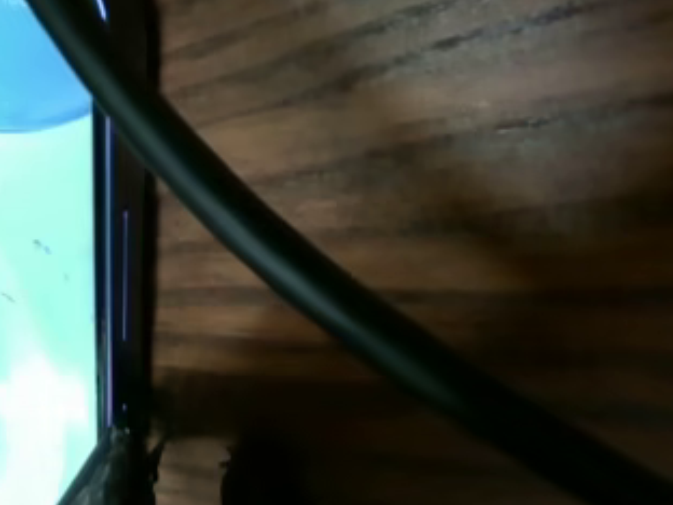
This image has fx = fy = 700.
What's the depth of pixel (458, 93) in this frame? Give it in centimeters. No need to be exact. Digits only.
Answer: 7
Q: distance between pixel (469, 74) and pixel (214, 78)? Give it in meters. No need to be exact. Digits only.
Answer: 0.03
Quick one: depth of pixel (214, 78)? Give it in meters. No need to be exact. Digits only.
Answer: 0.08
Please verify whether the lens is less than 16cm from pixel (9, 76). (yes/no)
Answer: Yes
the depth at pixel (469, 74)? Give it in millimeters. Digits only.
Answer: 68
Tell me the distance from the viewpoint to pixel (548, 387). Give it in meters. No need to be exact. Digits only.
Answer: 0.08
